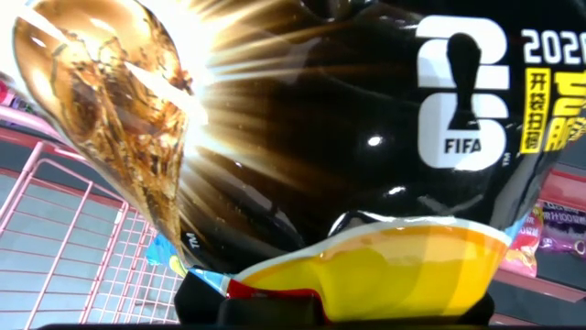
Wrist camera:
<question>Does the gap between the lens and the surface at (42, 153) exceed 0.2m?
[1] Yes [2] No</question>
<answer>[1]</answer>
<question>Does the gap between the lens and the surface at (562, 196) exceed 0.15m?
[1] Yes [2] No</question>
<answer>[1]</answer>
